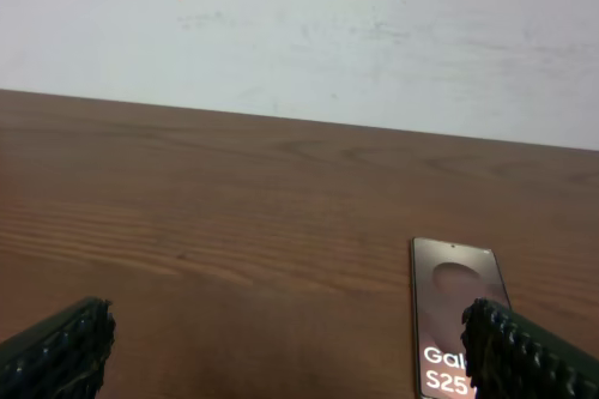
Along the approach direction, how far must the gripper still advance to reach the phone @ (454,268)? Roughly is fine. ~21 cm
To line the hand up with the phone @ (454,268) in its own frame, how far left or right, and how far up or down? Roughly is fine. Right by 15 cm, then down by 15 cm
